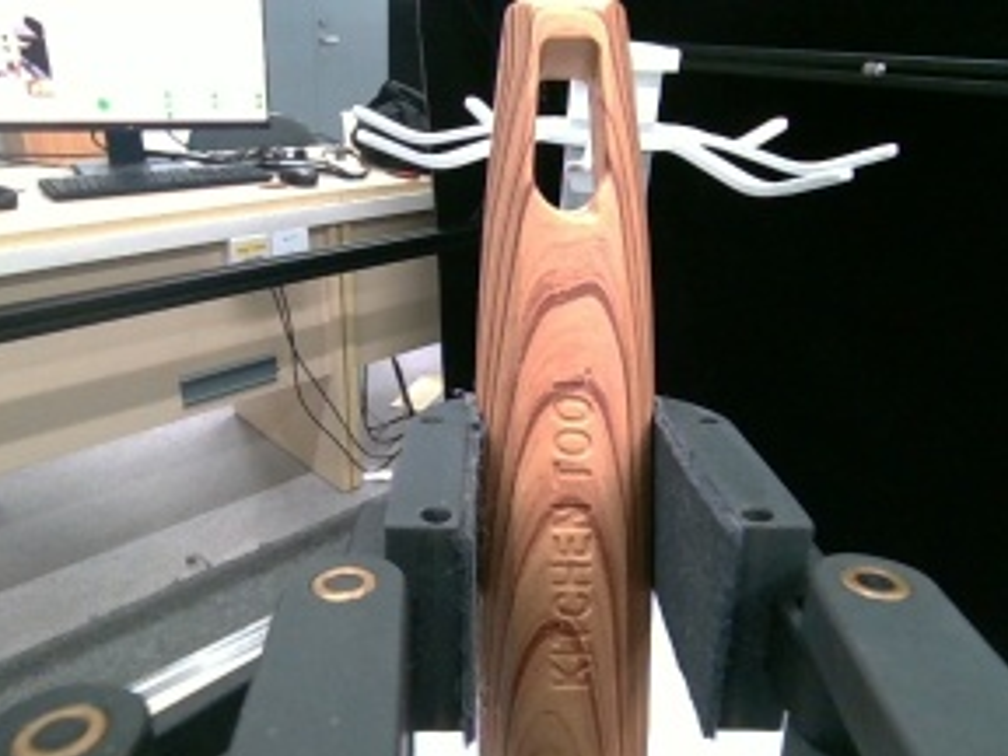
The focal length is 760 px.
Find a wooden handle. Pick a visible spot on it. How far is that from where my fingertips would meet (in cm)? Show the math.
Where the fingertips would meet: at (548, 470), depth ≈ 11.4 cm
Wooden handle: at (565, 456), depth ≈ 9.5 cm
Forward = object depth - fingertip depth = 9.5 - 11.4 = -1.9 cm
Right of the fingertips ≈ 0.1 cm
Down from the fingertips ≈ -0.3 cm
Distance = √(forward² + right² + down²) = √((-1.9)² + 0.1² + (-0.3)²) = 1.9 cm
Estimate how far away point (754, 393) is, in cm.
125.2
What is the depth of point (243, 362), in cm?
160.9
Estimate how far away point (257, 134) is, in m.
1.95
